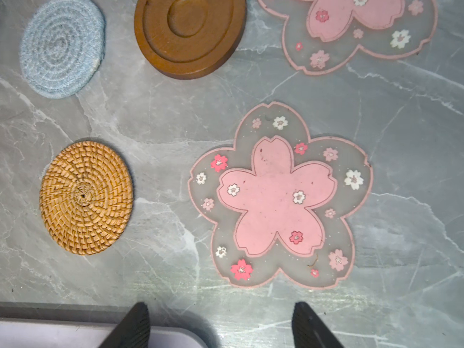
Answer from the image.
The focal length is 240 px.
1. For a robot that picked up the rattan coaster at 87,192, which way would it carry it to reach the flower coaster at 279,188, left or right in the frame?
right
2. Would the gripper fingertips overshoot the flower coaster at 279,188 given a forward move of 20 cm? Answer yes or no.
yes
